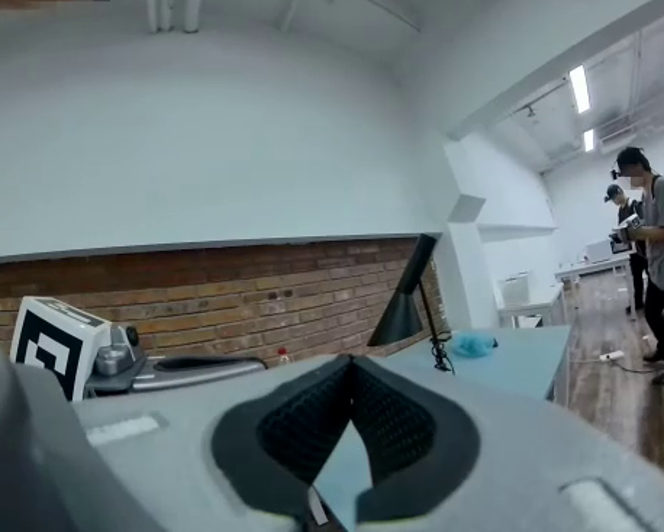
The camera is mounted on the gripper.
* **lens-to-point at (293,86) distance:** 103 cm
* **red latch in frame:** no
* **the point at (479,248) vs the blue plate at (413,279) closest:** blue plate not visible
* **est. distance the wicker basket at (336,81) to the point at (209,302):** not visible
